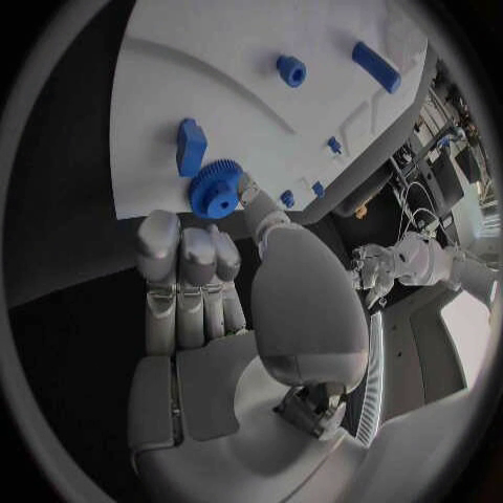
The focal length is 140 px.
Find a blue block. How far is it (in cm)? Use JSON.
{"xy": [190, 145], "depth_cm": 6.2}
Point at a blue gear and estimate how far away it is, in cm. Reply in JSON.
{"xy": [215, 189], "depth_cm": 11.7}
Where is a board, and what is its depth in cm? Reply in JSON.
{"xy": [242, 94], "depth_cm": 7.2}
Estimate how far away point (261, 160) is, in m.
0.137
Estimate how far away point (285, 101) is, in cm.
8.2
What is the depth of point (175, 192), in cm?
11.4
